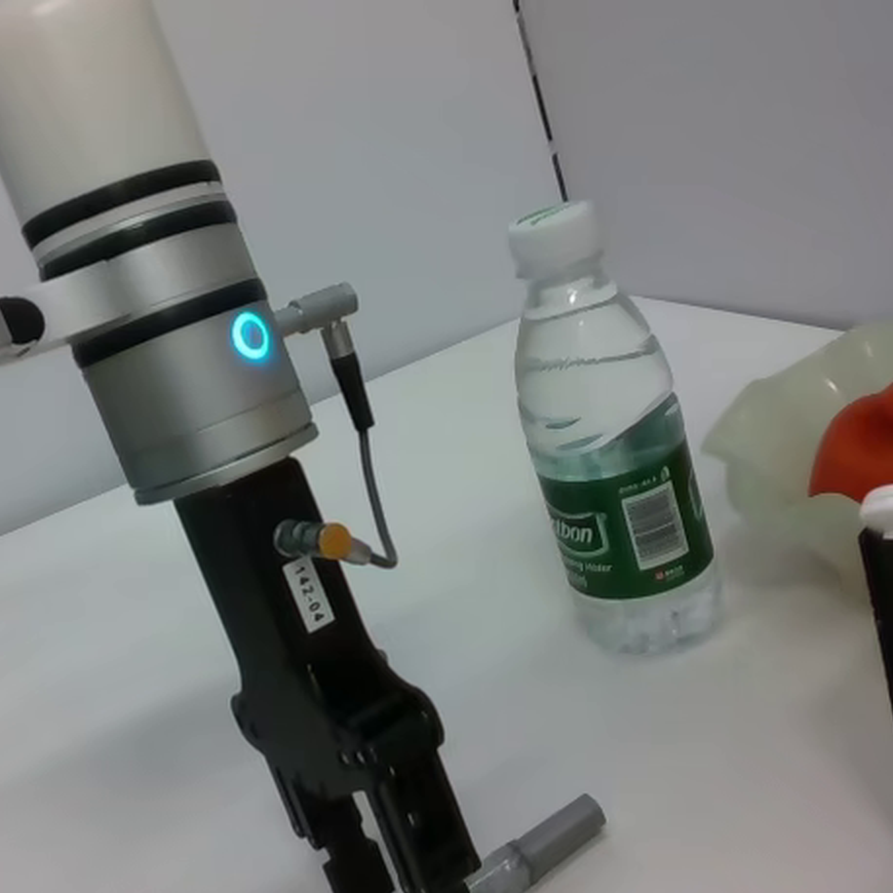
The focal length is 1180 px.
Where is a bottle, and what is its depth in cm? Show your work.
Location: (613, 490)
Endpoints: (544, 209), (664, 650)
Apparent span = √((664 − 544)² + (650 − 209)²) = 457 px
True span ≈ 18.0 cm
Depth = focal length × true span / apparent span = 1180 × 18.0 / 457 = 46.5 cm
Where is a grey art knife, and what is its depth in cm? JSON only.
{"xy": [554, 833], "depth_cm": 38.2}
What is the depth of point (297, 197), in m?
0.933
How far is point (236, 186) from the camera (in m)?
0.917
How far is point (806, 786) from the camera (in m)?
0.382
